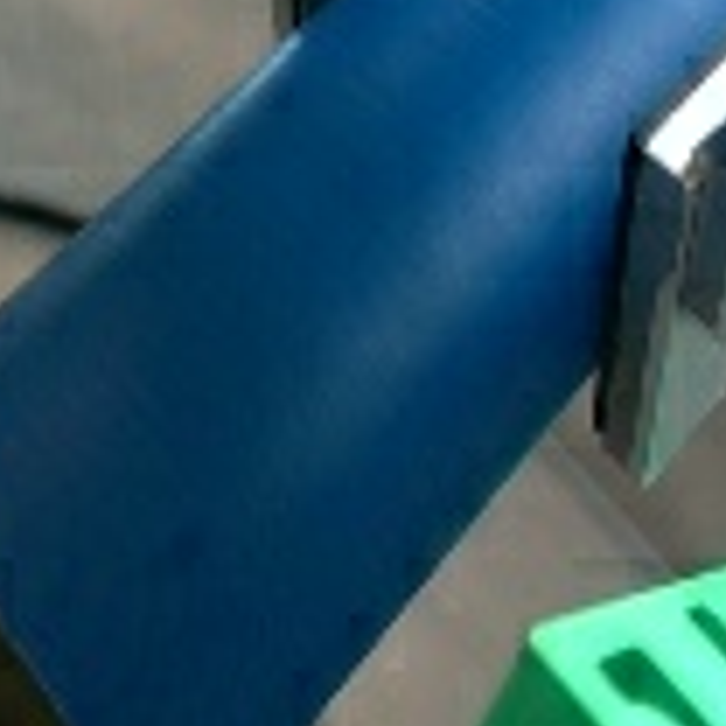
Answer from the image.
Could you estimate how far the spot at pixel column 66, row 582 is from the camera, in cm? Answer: Estimated at 9.5 centimetres.
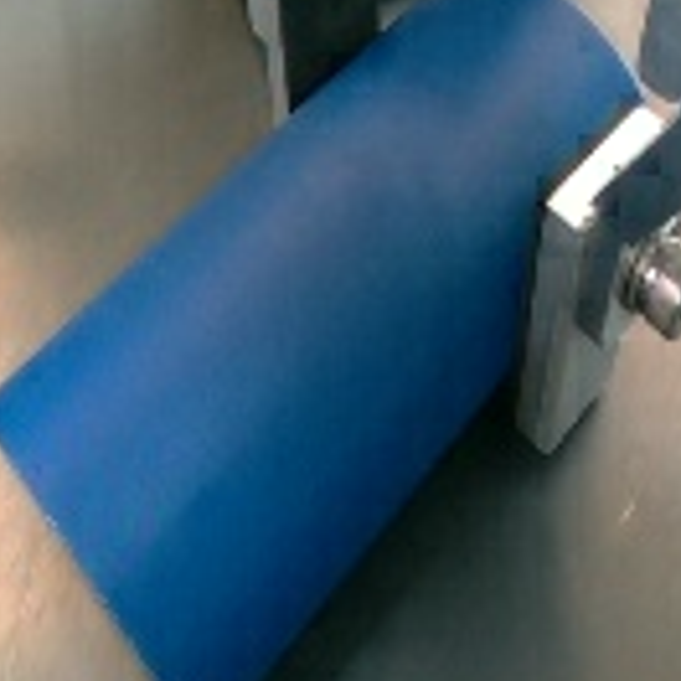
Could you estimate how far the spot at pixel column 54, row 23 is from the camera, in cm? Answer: Estimated at 21.4 centimetres.
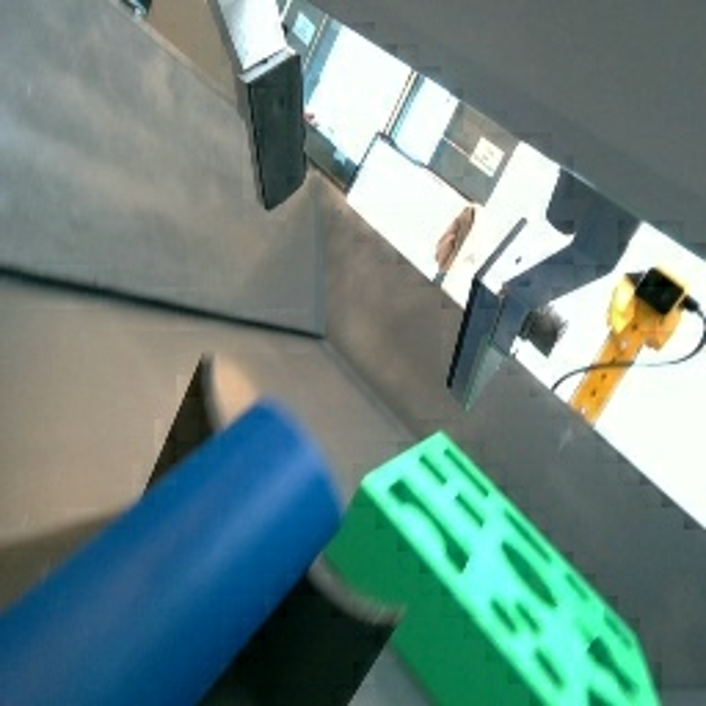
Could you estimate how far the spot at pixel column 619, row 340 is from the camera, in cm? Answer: Estimated at 55.7 centimetres.
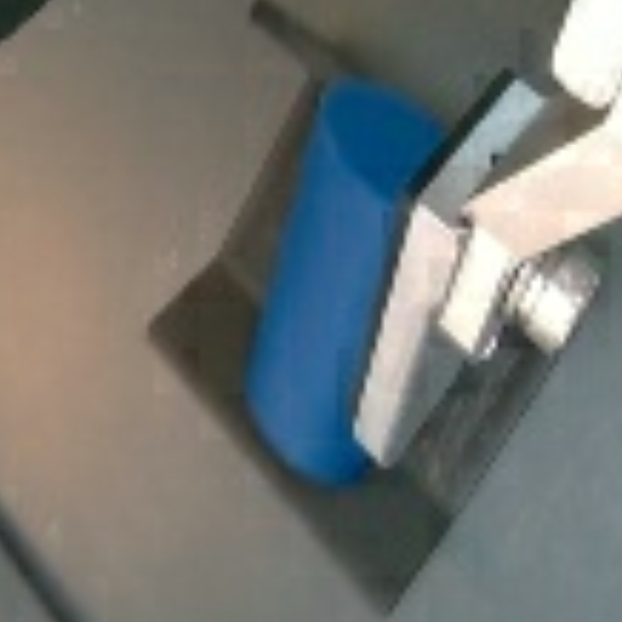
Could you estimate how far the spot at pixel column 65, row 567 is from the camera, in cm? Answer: Estimated at 40.1 centimetres.
